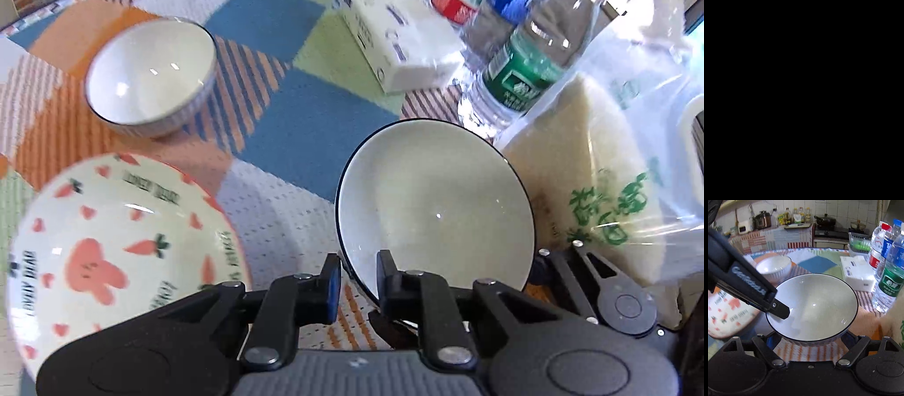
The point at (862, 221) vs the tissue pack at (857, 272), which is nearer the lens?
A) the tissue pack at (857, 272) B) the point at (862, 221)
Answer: A
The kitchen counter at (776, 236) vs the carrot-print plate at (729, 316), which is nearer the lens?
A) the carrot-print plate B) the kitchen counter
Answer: A
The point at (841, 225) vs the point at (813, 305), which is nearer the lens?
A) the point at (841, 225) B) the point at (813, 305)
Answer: B
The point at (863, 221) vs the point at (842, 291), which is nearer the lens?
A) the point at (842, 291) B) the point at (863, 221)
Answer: A
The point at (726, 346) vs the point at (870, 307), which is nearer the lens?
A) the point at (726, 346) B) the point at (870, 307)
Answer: A
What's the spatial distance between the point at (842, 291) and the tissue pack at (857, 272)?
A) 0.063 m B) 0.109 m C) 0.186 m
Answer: C
